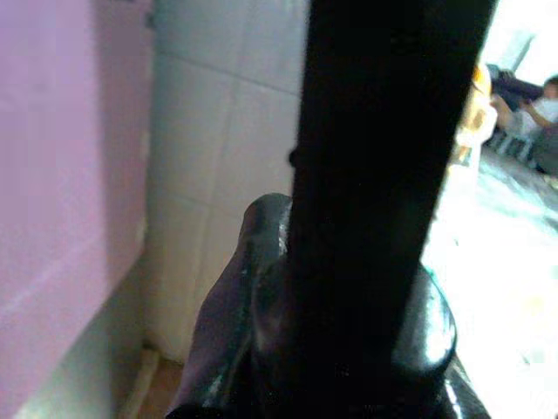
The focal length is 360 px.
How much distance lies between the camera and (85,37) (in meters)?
0.309

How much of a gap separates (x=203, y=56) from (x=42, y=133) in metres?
0.334

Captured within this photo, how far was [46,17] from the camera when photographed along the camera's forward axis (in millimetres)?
261

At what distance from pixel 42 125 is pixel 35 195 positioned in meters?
0.059

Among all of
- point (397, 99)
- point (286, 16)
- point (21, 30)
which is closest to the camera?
point (397, 99)

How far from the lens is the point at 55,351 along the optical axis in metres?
0.397

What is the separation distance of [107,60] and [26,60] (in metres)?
0.108

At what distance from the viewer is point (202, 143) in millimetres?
632

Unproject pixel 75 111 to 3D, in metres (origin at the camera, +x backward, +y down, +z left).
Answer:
(-0.321, -0.087, 0.187)

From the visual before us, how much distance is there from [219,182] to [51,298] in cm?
35.8

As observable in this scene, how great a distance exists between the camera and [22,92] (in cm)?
25.4

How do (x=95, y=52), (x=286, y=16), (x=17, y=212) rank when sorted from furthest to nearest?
1. (x=286, y=16)
2. (x=95, y=52)
3. (x=17, y=212)

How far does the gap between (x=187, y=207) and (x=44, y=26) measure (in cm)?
46.6

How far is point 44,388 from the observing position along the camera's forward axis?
1.292 ft

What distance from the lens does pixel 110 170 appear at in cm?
41.4

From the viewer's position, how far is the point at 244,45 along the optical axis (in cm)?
54.1

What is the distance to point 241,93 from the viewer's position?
1.895 feet

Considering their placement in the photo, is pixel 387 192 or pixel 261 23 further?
pixel 261 23

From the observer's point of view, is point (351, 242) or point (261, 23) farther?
point (261, 23)

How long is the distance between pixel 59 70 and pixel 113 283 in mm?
320

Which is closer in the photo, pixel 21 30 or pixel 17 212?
pixel 21 30

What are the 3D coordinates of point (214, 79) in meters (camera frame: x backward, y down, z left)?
(-0.573, -0.207, 0.107)

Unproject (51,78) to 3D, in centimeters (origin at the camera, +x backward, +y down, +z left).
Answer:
(-28.1, -10.3, 18.2)
